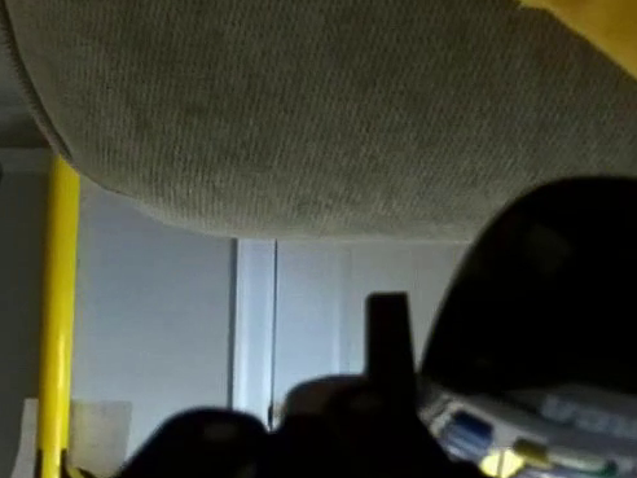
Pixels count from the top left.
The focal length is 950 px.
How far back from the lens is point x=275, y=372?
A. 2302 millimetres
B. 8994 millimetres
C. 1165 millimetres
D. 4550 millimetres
A.
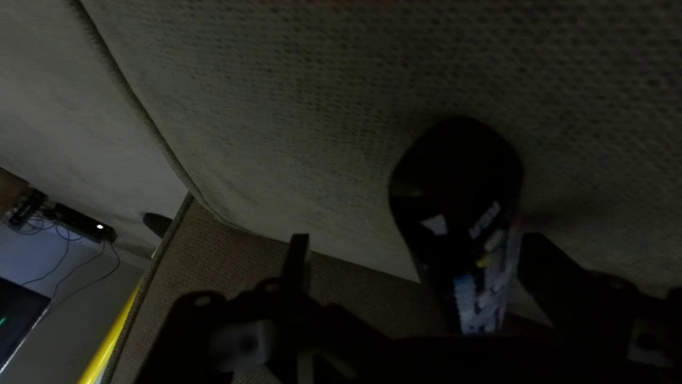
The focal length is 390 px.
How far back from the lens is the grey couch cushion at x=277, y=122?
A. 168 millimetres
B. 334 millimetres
A.
